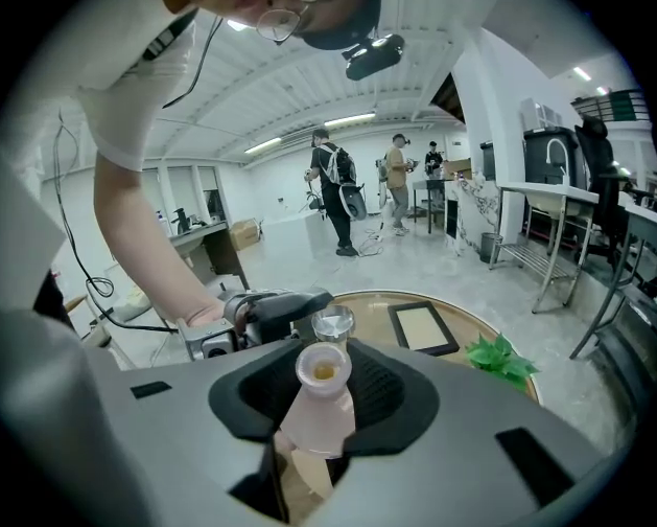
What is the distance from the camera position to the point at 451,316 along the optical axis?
0.31m

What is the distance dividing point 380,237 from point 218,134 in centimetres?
477.5

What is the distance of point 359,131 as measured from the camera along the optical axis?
3714 millimetres

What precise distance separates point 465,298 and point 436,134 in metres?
5.11

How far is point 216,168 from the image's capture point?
12.488ft

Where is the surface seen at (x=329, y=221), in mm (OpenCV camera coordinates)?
(18, -711, 2589)

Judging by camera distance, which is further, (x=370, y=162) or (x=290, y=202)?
(x=290, y=202)

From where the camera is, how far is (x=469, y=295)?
2.836ft

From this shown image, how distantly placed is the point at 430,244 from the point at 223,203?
216.44 inches

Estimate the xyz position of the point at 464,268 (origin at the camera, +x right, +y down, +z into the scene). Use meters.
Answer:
(1.173, 0.043, 1.124)

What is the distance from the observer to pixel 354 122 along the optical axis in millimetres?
3566

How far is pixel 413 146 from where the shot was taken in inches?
143.67

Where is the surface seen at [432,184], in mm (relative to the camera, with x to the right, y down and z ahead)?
(1694, -1269, 2130)

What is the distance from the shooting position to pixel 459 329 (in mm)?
275

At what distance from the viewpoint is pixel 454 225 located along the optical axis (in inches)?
60.18

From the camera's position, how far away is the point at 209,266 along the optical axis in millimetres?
1559

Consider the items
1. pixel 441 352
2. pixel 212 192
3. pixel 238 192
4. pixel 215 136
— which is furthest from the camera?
pixel 238 192

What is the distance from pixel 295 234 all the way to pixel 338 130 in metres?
4.01

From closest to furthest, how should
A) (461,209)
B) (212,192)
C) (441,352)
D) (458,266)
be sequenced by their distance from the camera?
(441,352) → (458,266) → (461,209) → (212,192)

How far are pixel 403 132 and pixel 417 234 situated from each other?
151.64 inches

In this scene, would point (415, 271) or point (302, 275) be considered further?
point (302, 275)

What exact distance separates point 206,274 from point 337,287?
1479 millimetres

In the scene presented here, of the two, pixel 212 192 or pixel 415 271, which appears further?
pixel 212 192
